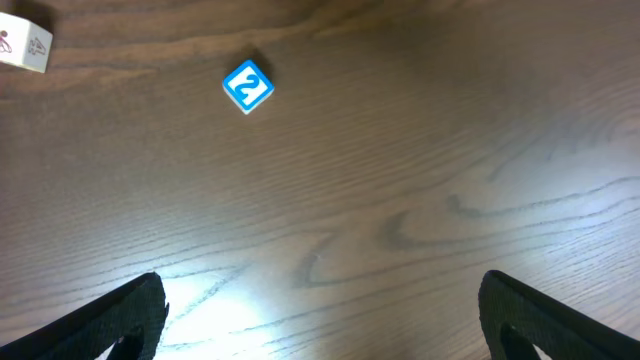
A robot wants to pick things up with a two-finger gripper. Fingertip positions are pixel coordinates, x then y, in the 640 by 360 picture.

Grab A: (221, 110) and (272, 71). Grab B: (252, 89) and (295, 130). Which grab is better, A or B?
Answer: A

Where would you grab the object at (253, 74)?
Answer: [[223, 111], [270, 71]]

